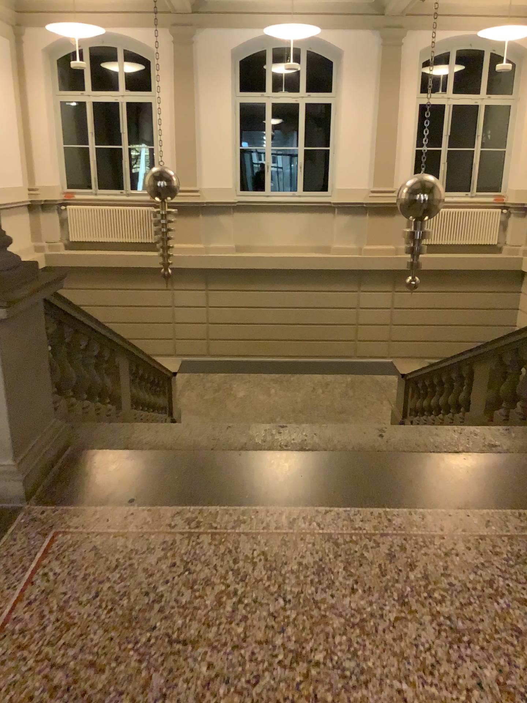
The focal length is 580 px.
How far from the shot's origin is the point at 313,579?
2.05m

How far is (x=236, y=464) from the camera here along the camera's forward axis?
284 cm

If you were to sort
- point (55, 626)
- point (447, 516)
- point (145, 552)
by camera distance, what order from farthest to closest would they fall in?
1. point (447, 516)
2. point (145, 552)
3. point (55, 626)

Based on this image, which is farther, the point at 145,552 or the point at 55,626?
the point at 145,552

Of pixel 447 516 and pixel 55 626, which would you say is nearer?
pixel 55 626

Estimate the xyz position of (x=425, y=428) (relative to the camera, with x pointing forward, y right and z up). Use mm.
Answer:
(3293, 921, -478)

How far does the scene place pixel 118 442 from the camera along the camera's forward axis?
10.0 ft

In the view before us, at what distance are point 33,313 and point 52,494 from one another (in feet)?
2.62

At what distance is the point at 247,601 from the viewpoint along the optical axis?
1933 mm

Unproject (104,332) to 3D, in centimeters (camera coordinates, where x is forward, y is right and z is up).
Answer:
(422, -114, 8)

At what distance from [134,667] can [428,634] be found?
89 cm

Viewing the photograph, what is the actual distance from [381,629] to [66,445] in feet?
6.07

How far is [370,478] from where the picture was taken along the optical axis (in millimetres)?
2744

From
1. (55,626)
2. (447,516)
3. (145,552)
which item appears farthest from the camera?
(447,516)

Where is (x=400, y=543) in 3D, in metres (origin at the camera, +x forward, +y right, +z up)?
(2.25, 0.53, -0.77)

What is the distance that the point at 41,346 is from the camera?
264 centimetres

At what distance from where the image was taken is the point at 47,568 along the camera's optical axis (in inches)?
82.0

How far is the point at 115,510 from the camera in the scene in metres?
2.44

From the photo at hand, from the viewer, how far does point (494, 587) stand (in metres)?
2.02

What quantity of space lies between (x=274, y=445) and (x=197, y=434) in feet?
1.49

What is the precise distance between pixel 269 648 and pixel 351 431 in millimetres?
1647

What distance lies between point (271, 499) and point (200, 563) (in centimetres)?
55
